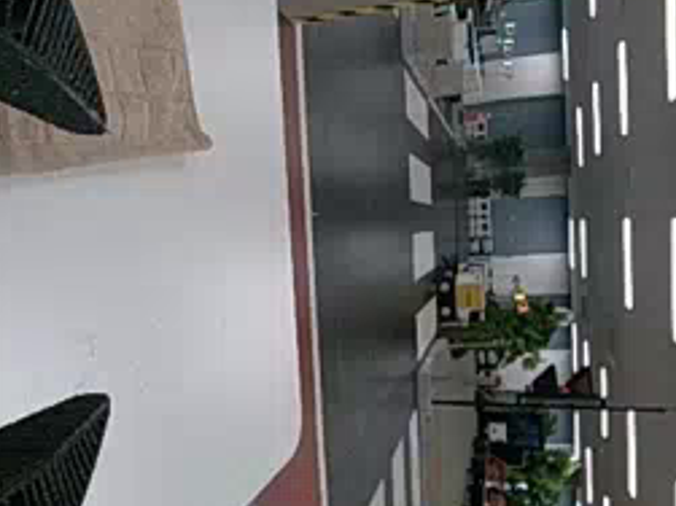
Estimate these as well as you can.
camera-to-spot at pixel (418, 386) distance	6.61 m
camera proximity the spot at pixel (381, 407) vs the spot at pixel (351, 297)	The spot at pixel (351, 297)
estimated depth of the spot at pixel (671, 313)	6.15 m
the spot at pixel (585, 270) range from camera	10.65 m
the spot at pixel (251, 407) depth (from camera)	0.51 m
